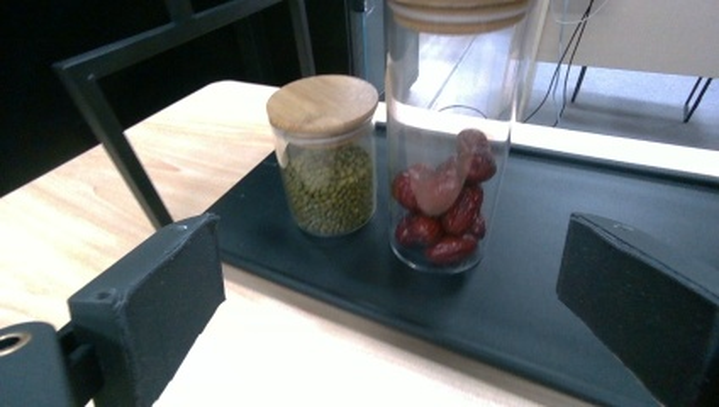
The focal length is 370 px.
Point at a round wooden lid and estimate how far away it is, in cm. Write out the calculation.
Position in the image: (324, 104)
Opposite edges: (267, 106), (375, 106)
Size in pixels = 375 - 267 = 108 px
Physical size ≈ 6.5 cm
Distance from the camera = focal length * physical size / size in pixels = 370 * 6.5 / 108 = 22.3 cm
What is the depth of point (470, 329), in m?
0.195
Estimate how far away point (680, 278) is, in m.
0.063
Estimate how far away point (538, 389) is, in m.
0.178
